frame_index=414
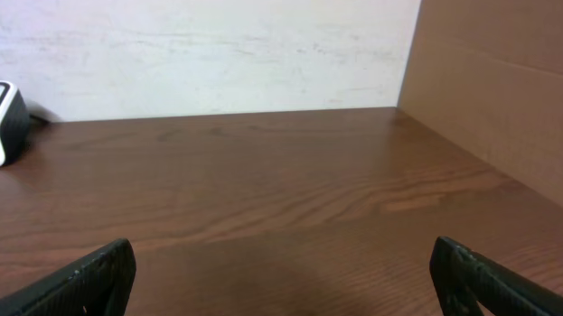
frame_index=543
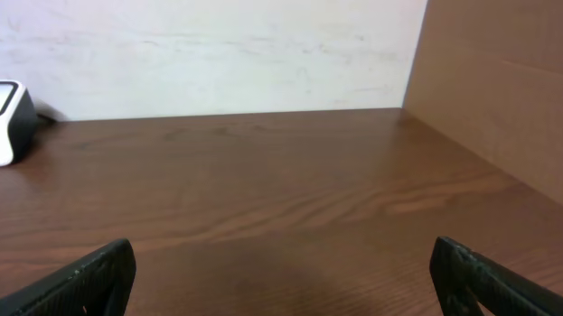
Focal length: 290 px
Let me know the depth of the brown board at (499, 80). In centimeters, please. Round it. 46 centimeters
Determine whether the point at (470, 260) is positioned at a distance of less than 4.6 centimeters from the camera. No
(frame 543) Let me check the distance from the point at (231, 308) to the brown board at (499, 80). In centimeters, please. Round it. 50 centimeters
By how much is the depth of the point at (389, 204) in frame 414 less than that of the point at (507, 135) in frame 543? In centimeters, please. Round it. 8 centimeters
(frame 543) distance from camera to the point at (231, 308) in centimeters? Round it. 24 centimeters
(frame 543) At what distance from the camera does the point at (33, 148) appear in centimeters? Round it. 44 centimeters
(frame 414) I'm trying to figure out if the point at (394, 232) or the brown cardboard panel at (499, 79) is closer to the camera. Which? The point at (394, 232)
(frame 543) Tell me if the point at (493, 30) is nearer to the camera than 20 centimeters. No
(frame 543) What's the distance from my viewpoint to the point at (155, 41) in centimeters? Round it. 49 centimeters
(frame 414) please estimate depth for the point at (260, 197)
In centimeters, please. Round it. 37 centimeters
